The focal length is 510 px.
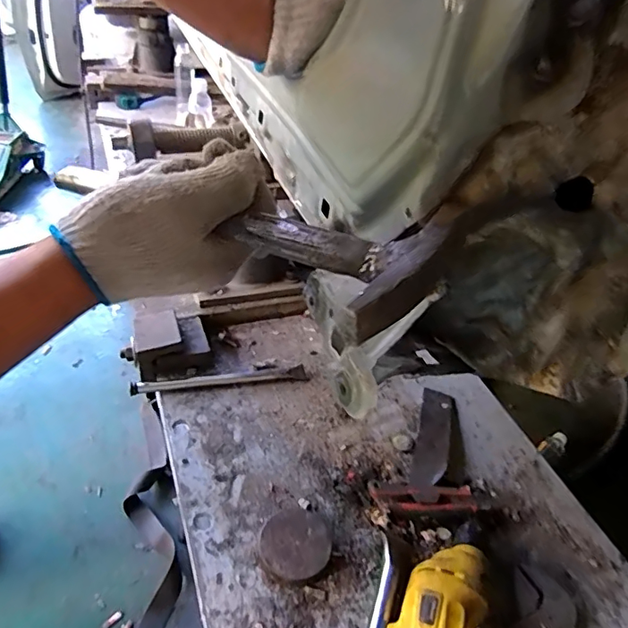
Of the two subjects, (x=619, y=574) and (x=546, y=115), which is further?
(x=619, y=574)

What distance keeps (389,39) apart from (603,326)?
18.5 centimetres

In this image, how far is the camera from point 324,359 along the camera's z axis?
0.817 m

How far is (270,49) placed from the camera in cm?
38.4

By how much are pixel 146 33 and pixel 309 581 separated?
1677mm

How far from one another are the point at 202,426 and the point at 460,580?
374 millimetres

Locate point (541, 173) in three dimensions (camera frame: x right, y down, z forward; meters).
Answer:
(0.112, -0.069, 0.264)

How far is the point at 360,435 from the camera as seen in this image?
720 millimetres

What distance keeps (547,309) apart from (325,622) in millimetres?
413

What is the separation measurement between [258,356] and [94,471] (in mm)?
647

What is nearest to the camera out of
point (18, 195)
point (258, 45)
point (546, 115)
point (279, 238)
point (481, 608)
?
point (546, 115)

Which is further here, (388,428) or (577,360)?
(388,428)

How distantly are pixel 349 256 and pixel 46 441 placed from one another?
1.239 m

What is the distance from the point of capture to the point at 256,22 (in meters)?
0.378

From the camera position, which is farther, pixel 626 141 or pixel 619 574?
pixel 619 574

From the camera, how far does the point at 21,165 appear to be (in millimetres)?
2193

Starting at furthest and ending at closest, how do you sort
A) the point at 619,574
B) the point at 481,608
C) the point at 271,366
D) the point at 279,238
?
the point at 271,366 > the point at 619,574 > the point at 481,608 > the point at 279,238

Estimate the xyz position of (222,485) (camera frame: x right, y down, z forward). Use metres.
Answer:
(-0.117, 0.218, 0.632)

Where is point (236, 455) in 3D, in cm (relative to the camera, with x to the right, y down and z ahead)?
(-10.4, 19.0, 66.7)

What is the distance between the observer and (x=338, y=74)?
1.110 ft

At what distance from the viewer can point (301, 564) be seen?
1.803ft

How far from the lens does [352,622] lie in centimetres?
53.0

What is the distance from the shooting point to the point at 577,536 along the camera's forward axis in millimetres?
641
